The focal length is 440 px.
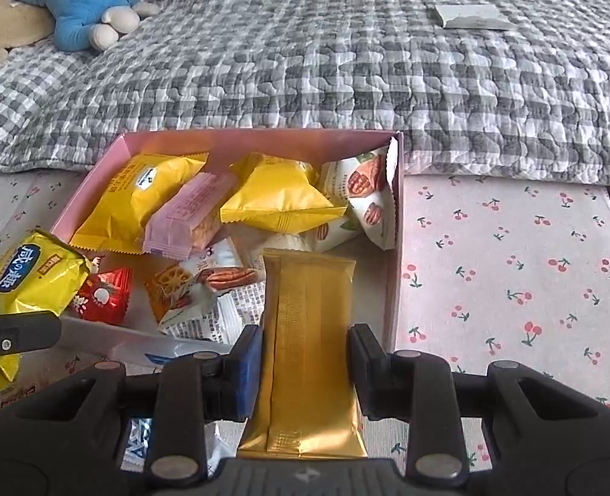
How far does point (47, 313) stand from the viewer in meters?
0.19

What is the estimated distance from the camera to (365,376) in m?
0.10

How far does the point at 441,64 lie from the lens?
0.36m

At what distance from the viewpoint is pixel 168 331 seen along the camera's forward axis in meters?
0.23

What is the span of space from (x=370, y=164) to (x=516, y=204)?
0.13m

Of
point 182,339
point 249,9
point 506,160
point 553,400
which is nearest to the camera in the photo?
point 553,400

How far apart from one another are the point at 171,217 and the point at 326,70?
7.78 inches

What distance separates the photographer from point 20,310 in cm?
18.8

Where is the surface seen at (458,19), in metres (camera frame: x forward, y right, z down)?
(0.387, 0.154, -0.226)

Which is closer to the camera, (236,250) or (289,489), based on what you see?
(289,489)

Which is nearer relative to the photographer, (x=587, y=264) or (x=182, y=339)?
(x=182, y=339)

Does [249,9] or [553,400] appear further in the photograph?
[249,9]

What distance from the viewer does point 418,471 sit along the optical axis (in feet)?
0.19

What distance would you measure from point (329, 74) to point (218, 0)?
14.98 inches

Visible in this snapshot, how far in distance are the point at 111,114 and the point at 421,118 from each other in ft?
1.02

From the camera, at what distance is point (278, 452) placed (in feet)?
0.36

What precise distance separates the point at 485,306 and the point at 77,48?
0.70 m

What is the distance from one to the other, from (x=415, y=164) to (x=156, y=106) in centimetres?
25.7

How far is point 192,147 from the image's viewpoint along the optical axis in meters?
0.37

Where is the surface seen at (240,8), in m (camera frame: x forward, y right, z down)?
(0.594, -0.096, -0.355)

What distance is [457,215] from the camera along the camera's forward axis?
0.33 m

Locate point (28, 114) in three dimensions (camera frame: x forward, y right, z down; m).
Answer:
(0.512, -0.381, -0.180)

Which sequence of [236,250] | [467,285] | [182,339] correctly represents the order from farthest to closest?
[236,250] > [467,285] > [182,339]
